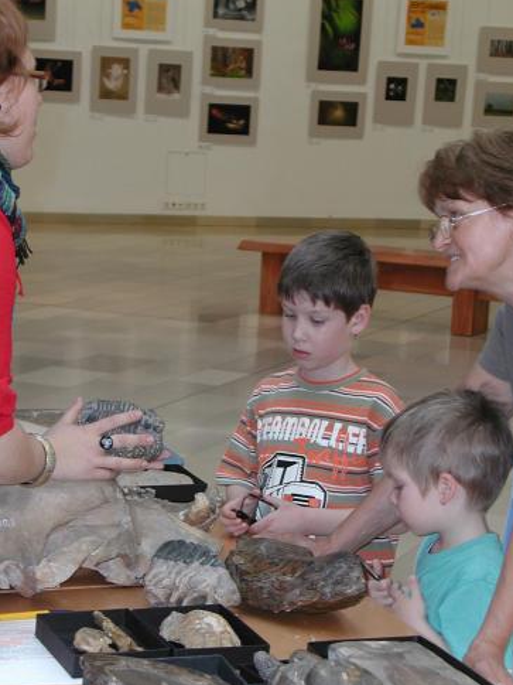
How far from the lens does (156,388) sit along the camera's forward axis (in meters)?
8.94

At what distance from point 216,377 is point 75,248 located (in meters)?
6.96

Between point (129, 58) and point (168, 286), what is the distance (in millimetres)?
5339

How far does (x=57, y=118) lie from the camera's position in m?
17.8

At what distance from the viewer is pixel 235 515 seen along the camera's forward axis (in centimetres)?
331

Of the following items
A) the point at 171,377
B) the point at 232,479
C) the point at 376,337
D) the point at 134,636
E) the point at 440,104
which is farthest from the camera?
the point at 440,104

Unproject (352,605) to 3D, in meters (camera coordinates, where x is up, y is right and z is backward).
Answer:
(-0.51, 0.19, -2.65)

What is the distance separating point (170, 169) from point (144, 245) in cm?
198

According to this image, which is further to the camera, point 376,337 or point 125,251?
point 125,251

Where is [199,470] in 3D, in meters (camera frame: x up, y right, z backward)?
(-0.64, -0.28, -6.87)

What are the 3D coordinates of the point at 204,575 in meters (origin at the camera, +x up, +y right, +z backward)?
(-0.46, -0.10, -2.68)

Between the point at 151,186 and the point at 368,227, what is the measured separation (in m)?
3.13

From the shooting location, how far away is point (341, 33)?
18662 mm

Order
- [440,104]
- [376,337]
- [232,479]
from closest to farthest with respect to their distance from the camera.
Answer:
[232,479] < [376,337] < [440,104]

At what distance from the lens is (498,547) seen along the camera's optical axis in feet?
9.60

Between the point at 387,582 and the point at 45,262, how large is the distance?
1219cm

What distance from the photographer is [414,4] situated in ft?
61.8

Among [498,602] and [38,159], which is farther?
[38,159]

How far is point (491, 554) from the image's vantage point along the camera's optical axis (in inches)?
114

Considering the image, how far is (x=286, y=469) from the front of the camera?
3.71 m

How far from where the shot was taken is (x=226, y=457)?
152 inches

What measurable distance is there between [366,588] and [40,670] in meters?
0.69
